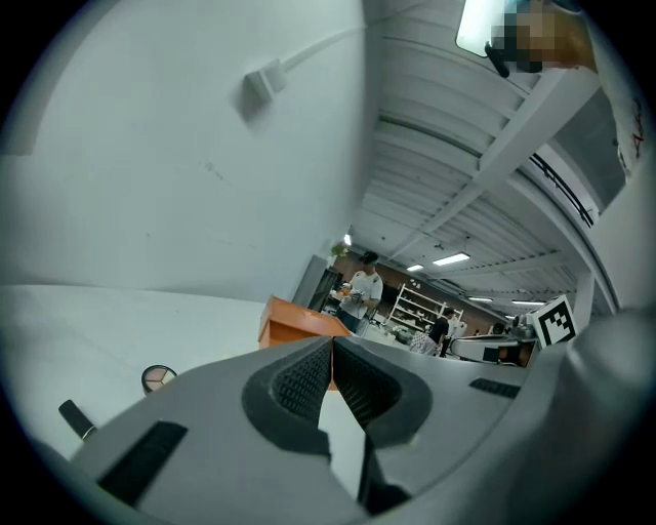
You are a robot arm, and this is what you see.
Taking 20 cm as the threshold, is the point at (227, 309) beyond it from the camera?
yes
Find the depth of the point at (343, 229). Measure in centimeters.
about 184.1 cm
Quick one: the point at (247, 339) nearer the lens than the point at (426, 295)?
yes
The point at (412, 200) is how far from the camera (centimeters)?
about 229.8 cm
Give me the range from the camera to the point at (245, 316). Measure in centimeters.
about 40.3 cm
